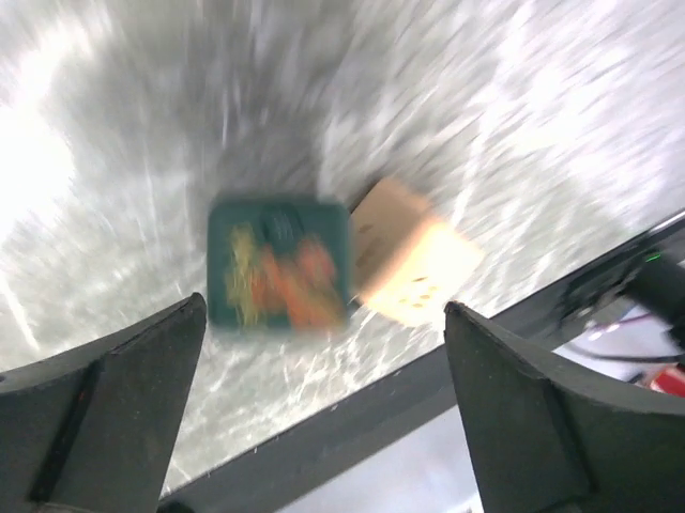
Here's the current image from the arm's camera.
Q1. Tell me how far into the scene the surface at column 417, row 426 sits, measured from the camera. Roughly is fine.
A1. 46 centimeters

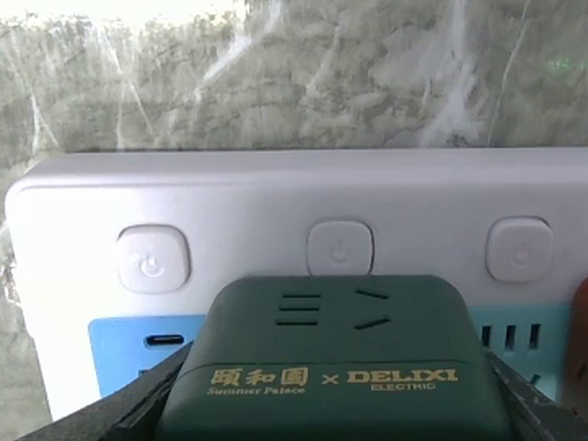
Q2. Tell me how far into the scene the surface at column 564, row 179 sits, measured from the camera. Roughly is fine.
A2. 14 centimeters

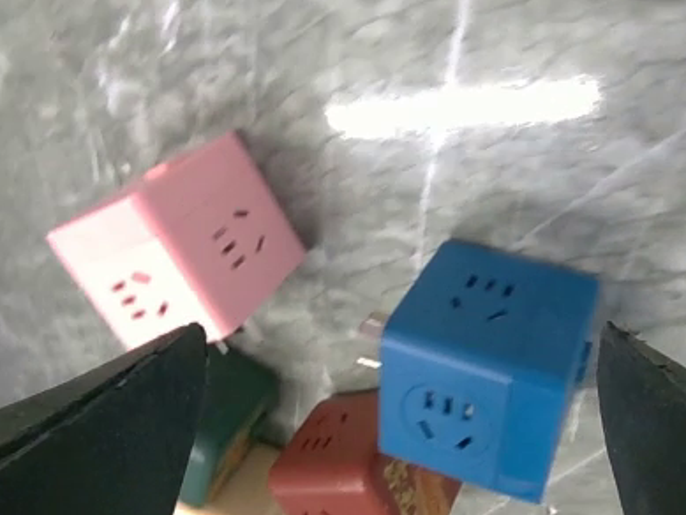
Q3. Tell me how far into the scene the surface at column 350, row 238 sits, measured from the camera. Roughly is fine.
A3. 28 centimeters

